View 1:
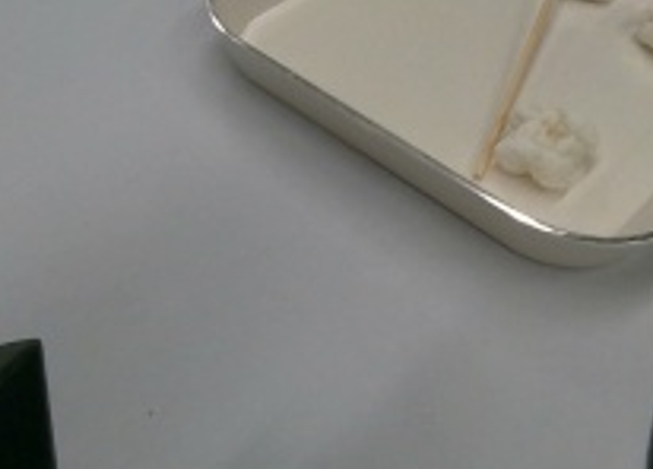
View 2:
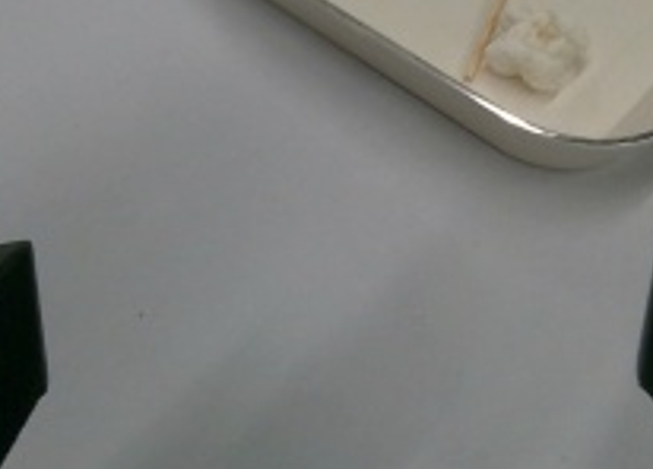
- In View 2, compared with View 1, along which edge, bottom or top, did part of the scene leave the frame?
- top
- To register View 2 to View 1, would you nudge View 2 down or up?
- down
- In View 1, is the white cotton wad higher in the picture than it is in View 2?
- no
